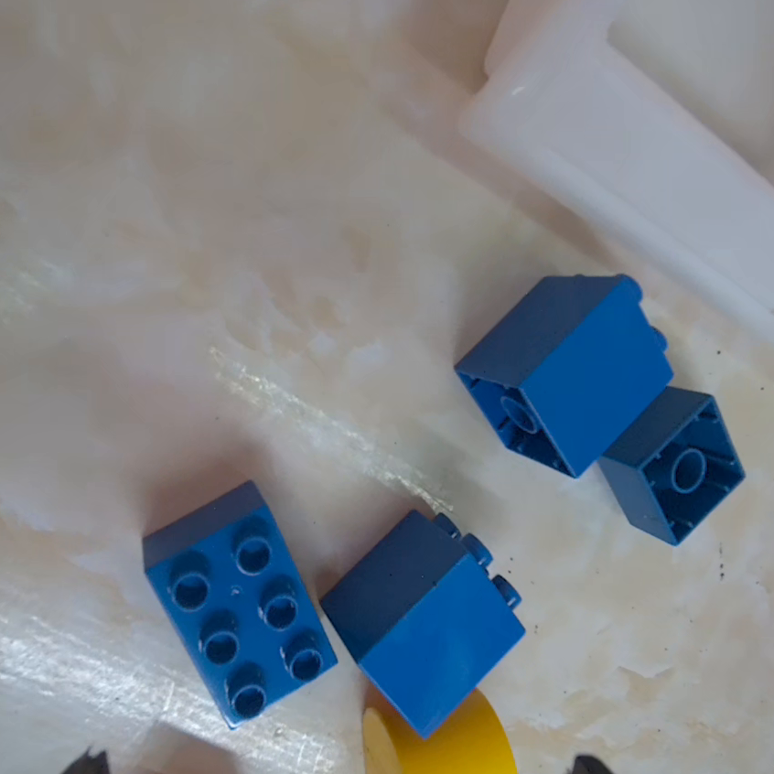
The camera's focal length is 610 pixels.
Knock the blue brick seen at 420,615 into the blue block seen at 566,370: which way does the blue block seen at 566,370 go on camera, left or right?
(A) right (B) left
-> A
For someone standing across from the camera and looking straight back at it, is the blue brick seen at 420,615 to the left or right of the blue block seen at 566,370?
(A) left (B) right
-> B
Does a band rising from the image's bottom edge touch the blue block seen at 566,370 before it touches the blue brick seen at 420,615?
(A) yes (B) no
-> B
